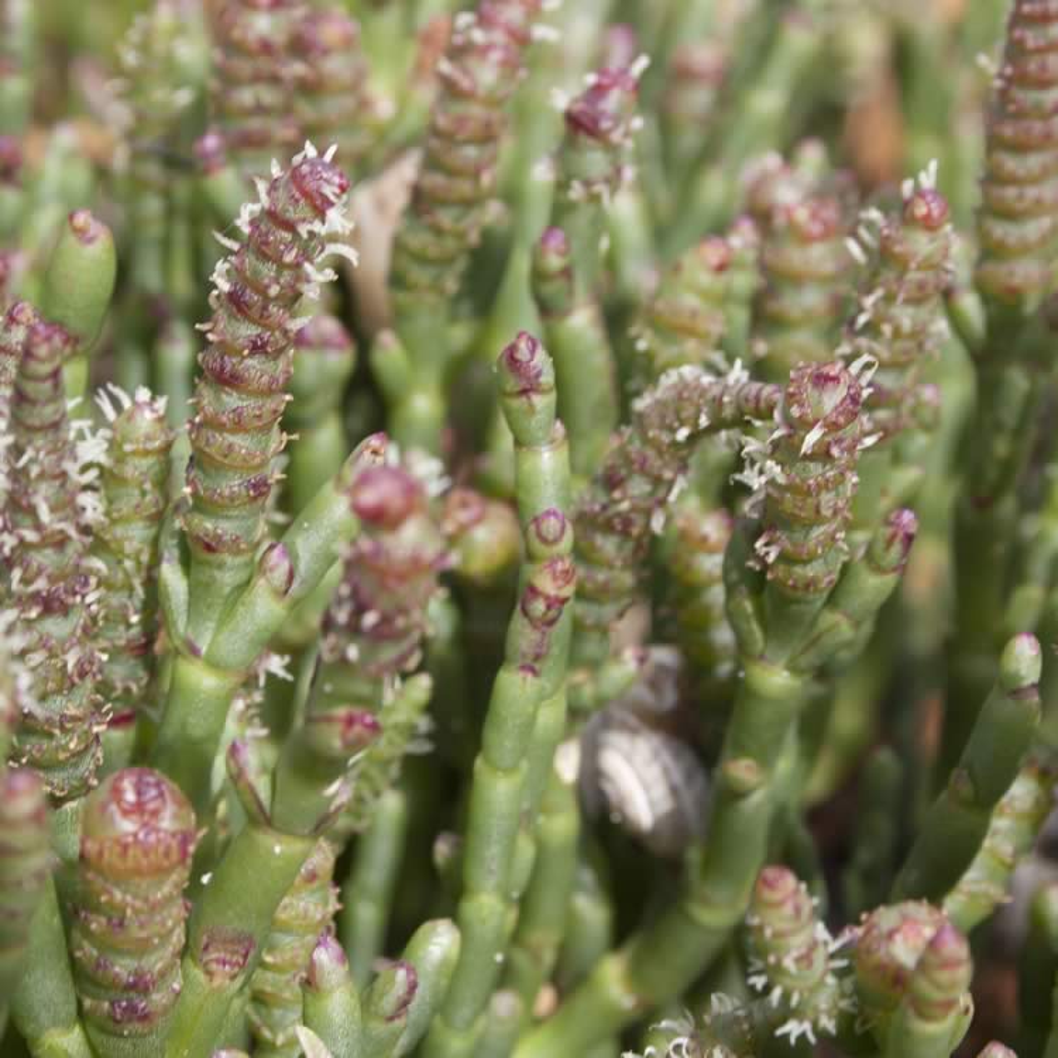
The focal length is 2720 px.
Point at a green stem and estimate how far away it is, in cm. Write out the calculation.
Location: (978, 779)
Endpoints: (919, 897), (1037, 641)
Span in pixels = √((1037 - 919)² + (897 - 641)²) = 282 px
Real span ≈ 1.6 cm
Depth = focal length × real span / span in pixels = 2720 × 1.6 / 282 = 15.4 cm
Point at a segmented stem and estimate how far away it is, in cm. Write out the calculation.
Location: (251, 374)
Endpoints: (192, 636), (306, 150)
Span in pixels = √((306 - 192)² + (636 - 150)²) = 499 px
Real span ≈ 2.5 cm
Depth = focal length × real span / span in pixels = 2720 × 2.5 / 499 = 13.6 cm
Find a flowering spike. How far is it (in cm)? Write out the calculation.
Location: (51, 570)
Endpoints: (38, 320), (64, 799)
Span in pixels = √((64 - 38)² + (799 - 320)²) = 480 px
Real span ≈ 2.3 cm
Depth = focal length × real span / span in pixels = 2720 × 2.3 / 480 = 13.0 cm
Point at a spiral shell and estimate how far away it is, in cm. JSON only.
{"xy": [643, 780], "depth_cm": 16.9}
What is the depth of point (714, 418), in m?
0.149
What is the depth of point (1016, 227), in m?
0.171
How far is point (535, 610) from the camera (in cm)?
14.3
